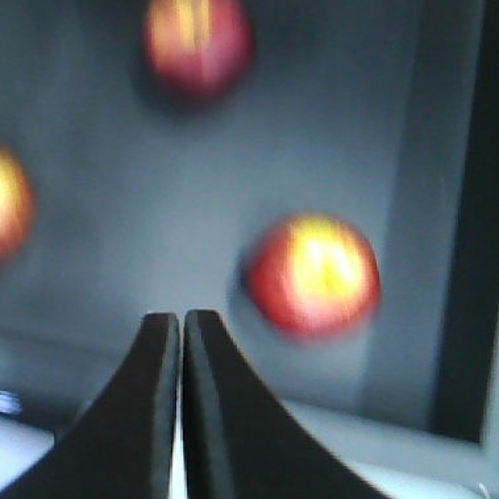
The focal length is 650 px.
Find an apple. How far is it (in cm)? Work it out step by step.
Location: (314, 271)
Edges: (252, 296), (374, 255)
Span in pixels = √((374 − 252)² + (296 − 255)²) = 129 px
True span ≈ 7.5 cm
Distance from the camera = focal length × true span ÷ span in pixels = 650 × 7.5 ÷ 129 = 37.8 cm
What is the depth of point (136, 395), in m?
0.09
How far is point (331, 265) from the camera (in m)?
0.37
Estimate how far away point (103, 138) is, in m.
0.46
